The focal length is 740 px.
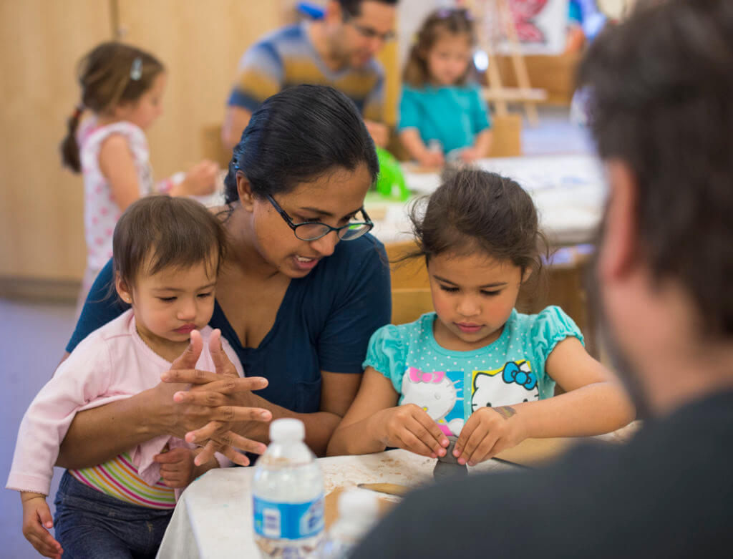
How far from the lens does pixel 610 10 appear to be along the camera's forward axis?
8.88 metres

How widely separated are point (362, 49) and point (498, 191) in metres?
1.95

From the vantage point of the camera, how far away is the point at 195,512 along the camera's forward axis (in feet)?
3.66

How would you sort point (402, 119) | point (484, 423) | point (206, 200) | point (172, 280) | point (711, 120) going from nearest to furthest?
point (711, 120) < point (484, 423) < point (172, 280) < point (206, 200) < point (402, 119)

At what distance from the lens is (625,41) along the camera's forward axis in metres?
0.56

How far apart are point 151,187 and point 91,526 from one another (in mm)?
1858

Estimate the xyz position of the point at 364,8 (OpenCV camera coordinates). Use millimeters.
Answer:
(-8, -1138, 3115)

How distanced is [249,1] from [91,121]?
6.20 feet

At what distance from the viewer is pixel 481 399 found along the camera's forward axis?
148 centimetres

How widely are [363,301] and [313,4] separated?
12.9 ft

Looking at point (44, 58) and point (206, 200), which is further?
point (44, 58)

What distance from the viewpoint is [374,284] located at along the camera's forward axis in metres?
1.62

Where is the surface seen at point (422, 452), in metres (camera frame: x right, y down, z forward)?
(0.09, 0.29, 1.25)

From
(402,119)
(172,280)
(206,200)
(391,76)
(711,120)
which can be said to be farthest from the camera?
(391,76)

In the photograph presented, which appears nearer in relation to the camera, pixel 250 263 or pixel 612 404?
pixel 612 404

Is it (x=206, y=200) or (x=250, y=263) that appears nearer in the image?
(x=250, y=263)

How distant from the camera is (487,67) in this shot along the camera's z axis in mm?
8711

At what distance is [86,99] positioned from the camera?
9.92ft

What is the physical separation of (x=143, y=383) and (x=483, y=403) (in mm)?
678

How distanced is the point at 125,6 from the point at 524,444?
4101 mm

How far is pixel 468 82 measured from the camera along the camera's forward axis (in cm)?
420

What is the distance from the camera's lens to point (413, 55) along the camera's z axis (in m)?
4.11

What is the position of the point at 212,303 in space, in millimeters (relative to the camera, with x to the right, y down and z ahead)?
(-312, 49, 1497)
